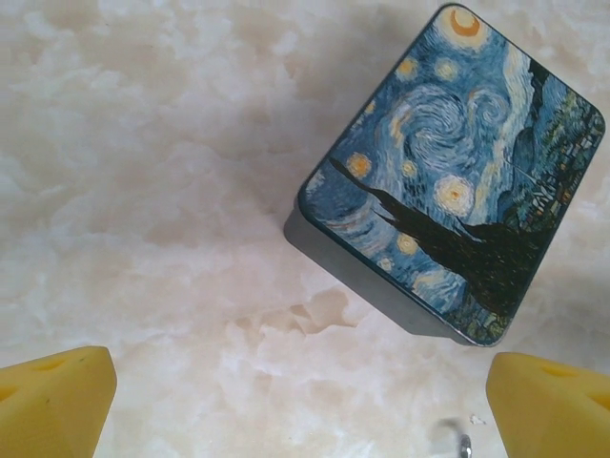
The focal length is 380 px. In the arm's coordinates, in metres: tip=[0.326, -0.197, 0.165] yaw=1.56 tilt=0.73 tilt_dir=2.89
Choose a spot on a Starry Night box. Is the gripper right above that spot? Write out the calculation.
Starry Night box: at (433, 207)
Going straight down, the gripper lands at: (250, 342)
Gap right in the picture ≈ 0.086 m
Gap up in the picture ≈ 0.071 m
Picture right, in the arm's axes = (cos(yaw), sin(yaw)) = (cos(1.56), sin(1.56)) = (0.011, 1.000)
Picture up, in the arm's axes = (-sin(yaw), cos(yaw)) = (-1.000, 0.011)
Move = gap right · picture right + gap up · picture up = 0.086 · (0.011, 1.000) + 0.071 · (-1.000, 0.011) = (-0.070, 0.087) m
New position = tip + move = (0.326, -0.197) + (-0.070, 0.087) = (0.256, -0.110) m
Length of the move = √((-0.070)² + 0.087²) = 0.112 m
Lined up (within 0.02 m)? 0.112 ≥ 0.02, so no
